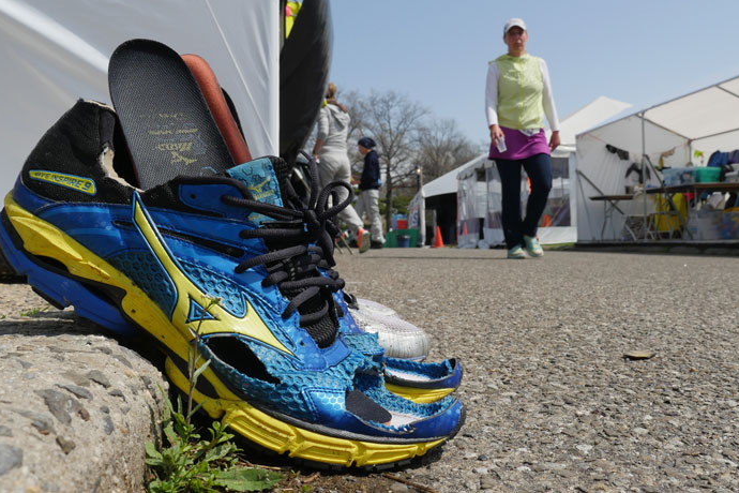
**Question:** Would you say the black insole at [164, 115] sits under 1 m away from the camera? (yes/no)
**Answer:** Yes

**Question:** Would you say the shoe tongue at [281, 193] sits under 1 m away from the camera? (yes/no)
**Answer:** Yes

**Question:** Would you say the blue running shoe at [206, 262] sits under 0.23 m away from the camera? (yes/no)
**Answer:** No

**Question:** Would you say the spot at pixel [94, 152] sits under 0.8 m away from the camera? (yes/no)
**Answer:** Yes

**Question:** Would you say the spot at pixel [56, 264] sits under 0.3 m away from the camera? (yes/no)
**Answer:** No

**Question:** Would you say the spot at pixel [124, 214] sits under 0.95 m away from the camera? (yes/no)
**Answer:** Yes

